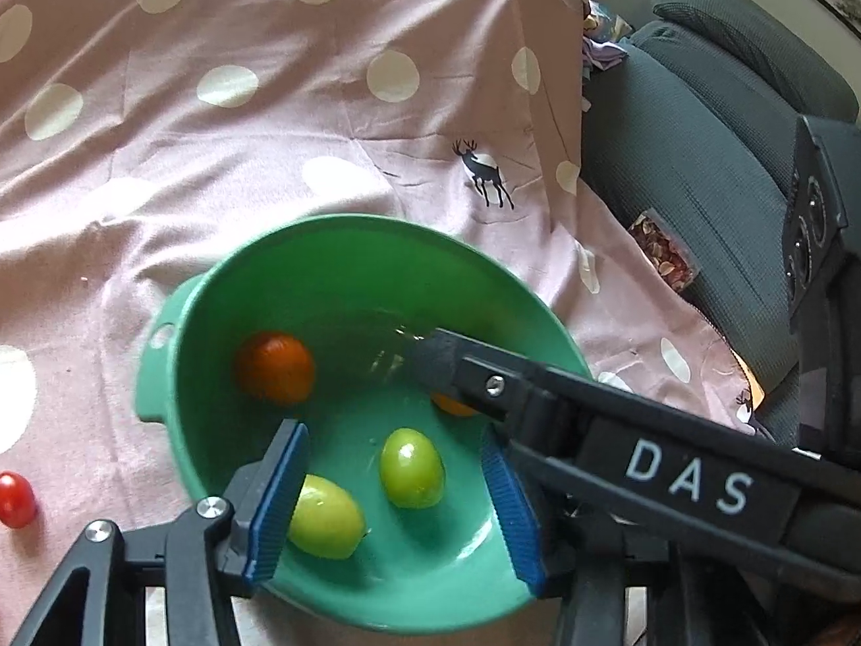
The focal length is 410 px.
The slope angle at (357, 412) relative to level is 4°.
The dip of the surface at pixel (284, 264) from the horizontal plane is 72°.
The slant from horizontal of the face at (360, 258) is 71°.
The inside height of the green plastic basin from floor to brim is 2.9 in.
